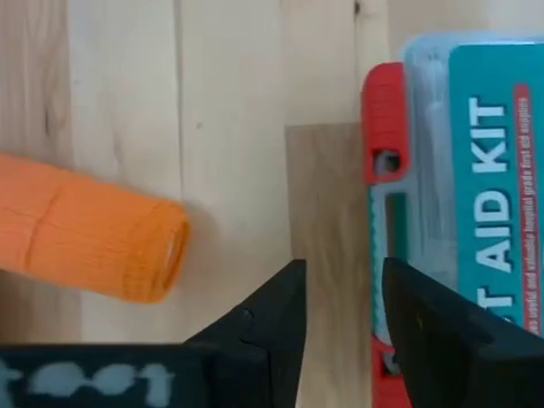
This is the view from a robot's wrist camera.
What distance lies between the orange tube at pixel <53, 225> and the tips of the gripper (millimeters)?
93 mm.
